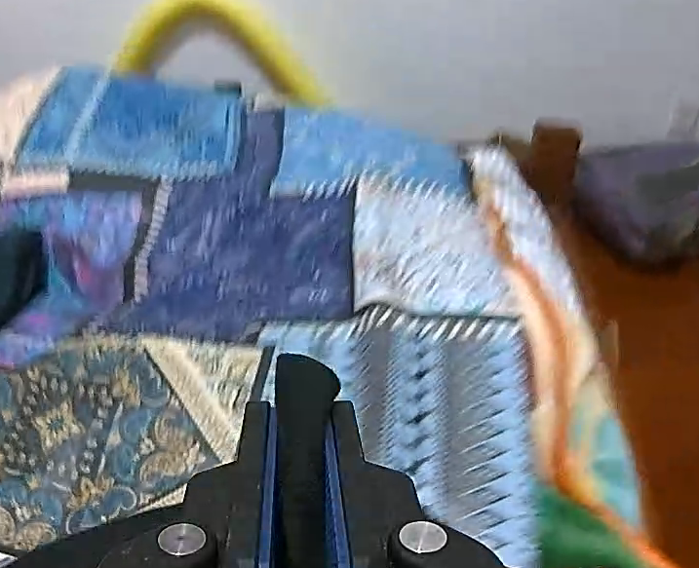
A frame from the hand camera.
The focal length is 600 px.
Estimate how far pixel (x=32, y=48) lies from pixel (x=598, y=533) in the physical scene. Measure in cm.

160.3 cm

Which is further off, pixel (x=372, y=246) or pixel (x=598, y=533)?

pixel (x=372, y=246)

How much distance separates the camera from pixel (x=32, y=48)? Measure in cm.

133.7 cm

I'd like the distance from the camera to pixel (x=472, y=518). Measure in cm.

33.7 cm

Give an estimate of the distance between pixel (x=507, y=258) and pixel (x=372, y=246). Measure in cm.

11.8 cm

